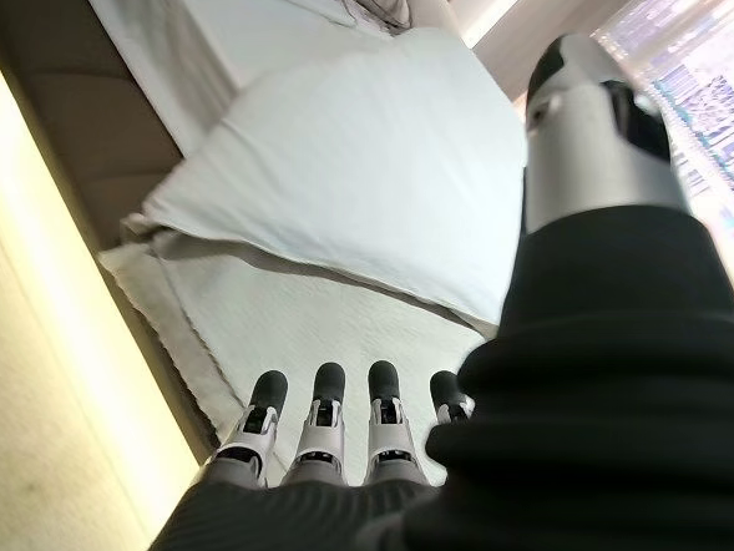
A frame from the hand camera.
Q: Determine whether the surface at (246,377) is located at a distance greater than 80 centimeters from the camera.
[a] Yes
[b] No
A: [b] No
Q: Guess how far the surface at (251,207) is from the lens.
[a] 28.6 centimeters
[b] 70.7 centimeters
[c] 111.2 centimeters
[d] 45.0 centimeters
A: [d] 45.0 centimeters
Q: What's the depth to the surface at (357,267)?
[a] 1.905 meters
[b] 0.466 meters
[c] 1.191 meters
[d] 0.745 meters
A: [b] 0.466 meters
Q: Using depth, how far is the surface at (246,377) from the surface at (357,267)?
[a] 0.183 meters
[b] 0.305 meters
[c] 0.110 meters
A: [a] 0.183 meters
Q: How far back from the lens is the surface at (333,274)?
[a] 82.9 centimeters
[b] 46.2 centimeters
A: [b] 46.2 centimeters
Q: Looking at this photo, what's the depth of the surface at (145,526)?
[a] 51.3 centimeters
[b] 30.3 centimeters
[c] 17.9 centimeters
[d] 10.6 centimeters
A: [a] 51.3 centimeters
